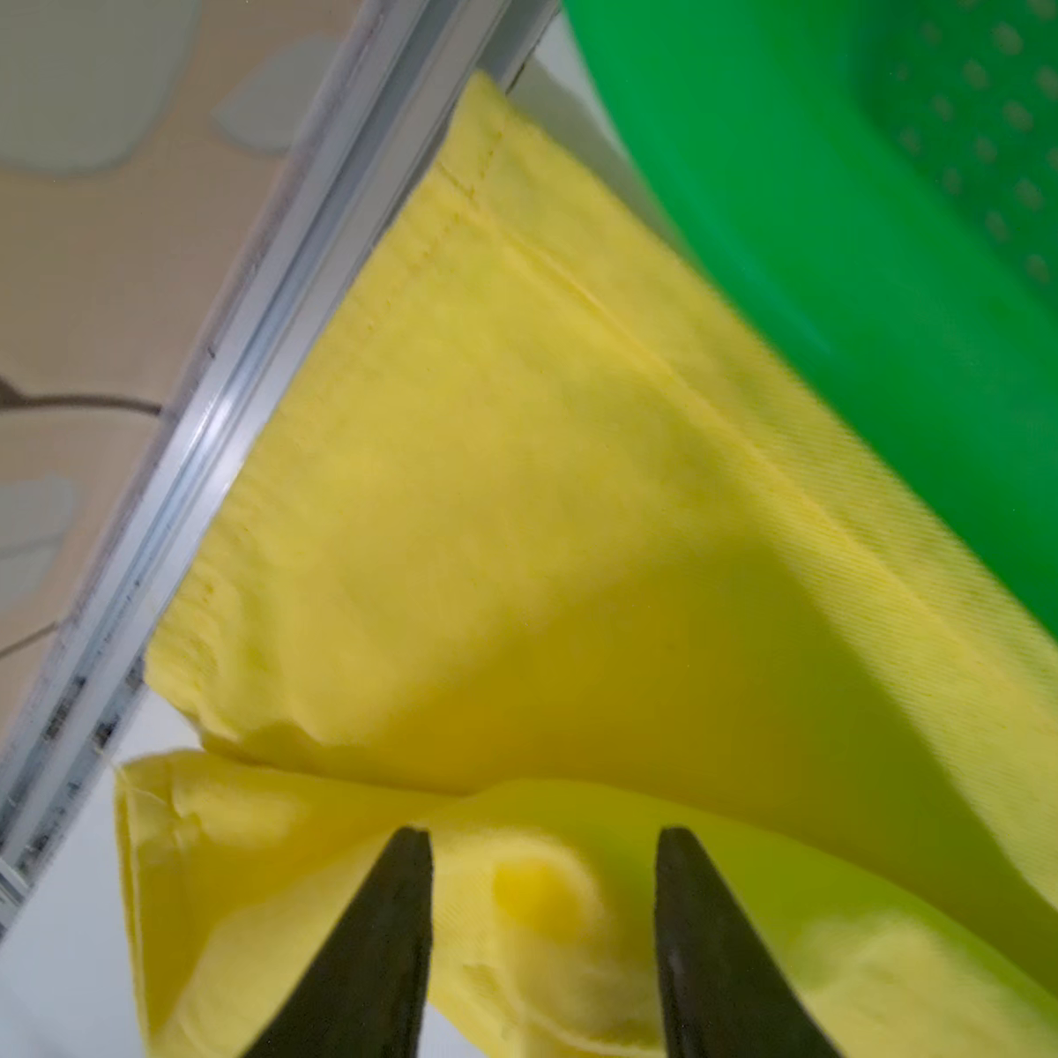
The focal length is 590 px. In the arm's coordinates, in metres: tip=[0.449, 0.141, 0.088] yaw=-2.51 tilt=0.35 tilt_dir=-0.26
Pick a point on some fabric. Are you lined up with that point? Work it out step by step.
Fabric: pixel (574, 600)
Where the gripper would land: (599, 666)
Gap right in the image ≈ -0.008 m
Gap up in the image ≈ 0.017 m
Image right, in the arm's axes = (cos(yaw), sin(yaw)) = (cos(-2.51), sin(-2.51)) = (-0.807, -0.590)
Image up, in the arm's axes = (-sin(yaw), cos(yaw)) = (0.590, -0.807)
Move = gap right × image right + gap up × image up = -0.008 × (-0.807, -0.590) + 0.017 × (0.590, -0.807) = (0.016, -0.009) m
Goal = tip + move = (0.449, 0.141) + (0.016, -0.009) = (0.465, 0.132) m
Length of the move = √(0.016² + (-0.009)²) = 0.018 m
Lined up (within 0.02 m)? 0.018 < 0.02, so yes
